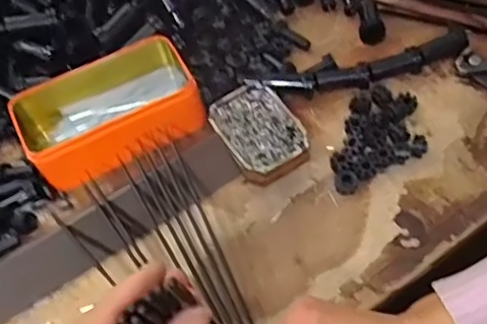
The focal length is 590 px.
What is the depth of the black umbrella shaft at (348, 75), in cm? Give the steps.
Opposite edges: (264, 85), (467, 35)
Physical size ≈ 18.4 cm
Apparent size = sqrt((467 - 264)^2 + (85 - 35)^2) = 209 px
Distance from the camera = focal length * physical size / apparent size = 590 * 18.4 / 209 = 51.9 cm
